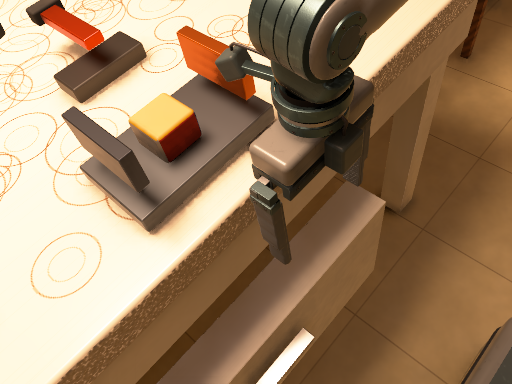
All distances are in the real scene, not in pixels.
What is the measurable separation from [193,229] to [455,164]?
1.19 meters

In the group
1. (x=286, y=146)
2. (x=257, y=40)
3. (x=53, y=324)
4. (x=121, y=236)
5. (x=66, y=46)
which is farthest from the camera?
(x=66, y=46)

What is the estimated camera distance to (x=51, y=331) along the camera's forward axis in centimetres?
45.4

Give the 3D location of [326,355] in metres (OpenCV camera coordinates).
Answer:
(0.183, 0.425, 1.155)

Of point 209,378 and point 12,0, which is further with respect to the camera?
point 12,0

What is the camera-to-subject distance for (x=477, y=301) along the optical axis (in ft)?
3.87

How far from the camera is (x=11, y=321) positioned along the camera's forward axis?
46.7 cm

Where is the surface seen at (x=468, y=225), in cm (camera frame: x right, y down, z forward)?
(62.7, 9.9, 131.1)

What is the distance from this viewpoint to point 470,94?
160.6 cm

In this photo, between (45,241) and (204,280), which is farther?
(204,280)

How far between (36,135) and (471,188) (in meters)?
1.24

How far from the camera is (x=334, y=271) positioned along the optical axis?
73.8 cm

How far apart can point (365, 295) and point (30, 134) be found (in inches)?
37.08

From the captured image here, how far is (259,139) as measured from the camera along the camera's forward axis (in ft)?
1.28

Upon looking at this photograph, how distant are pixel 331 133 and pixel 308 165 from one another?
34mm

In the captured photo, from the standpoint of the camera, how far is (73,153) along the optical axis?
598 mm

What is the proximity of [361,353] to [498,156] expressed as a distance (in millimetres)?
793

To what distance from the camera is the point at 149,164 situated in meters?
0.53

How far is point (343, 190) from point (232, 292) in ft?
2.06

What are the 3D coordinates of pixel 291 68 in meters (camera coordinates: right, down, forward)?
(0.026, -0.089, 0.320)

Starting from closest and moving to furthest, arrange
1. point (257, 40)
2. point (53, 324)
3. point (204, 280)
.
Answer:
1. point (257, 40)
2. point (53, 324)
3. point (204, 280)

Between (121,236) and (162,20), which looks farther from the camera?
(162,20)

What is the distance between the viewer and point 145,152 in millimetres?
545
